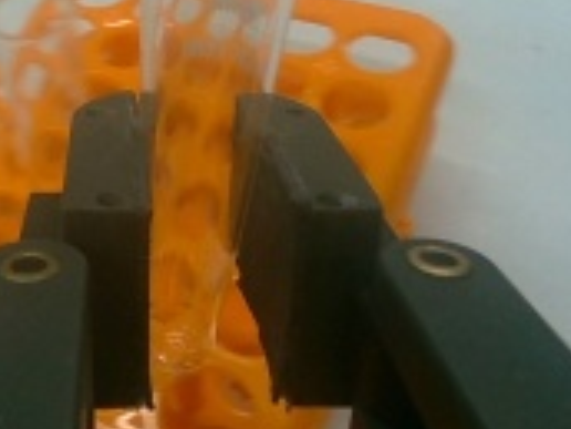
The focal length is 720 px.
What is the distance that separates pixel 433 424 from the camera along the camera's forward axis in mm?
67

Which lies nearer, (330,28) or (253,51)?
(253,51)

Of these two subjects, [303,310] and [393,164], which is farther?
[393,164]

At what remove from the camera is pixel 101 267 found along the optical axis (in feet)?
0.26

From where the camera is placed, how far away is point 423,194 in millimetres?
237

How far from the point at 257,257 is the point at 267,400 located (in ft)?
0.19

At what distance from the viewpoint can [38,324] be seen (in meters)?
0.06

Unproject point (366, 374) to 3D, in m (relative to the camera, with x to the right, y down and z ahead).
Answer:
(0.008, 0.018, 0.085)

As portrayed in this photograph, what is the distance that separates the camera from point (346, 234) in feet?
0.27

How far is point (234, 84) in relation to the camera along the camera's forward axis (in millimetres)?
79

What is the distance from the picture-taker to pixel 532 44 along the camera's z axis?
0.28 m

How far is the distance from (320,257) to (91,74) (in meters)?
0.14

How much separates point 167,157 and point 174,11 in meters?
0.02

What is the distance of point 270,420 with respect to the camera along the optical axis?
5.54 inches

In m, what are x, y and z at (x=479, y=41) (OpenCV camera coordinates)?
(0.070, -0.064, 0.282)

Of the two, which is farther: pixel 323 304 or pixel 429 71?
pixel 429 71

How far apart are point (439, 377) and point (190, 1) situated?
4.2 cm
